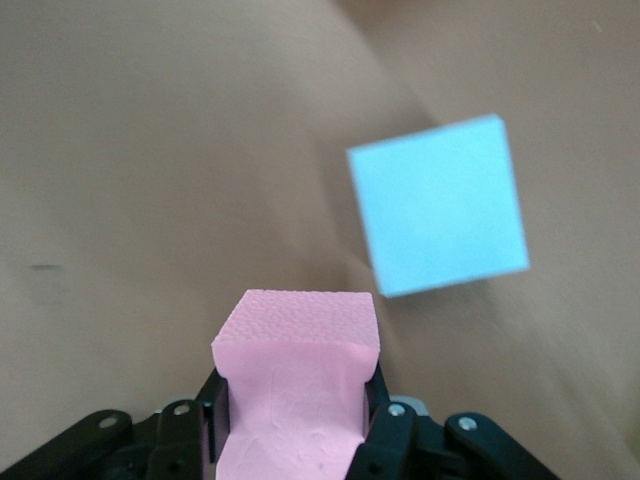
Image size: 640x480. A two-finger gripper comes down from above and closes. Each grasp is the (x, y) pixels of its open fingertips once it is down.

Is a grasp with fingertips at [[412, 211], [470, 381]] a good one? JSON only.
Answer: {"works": false, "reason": "finger_hits_object"}

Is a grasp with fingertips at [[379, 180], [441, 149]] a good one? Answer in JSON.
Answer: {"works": false, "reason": "too_narrow"}

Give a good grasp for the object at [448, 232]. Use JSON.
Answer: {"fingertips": [[406, 111], [434, 301]]}

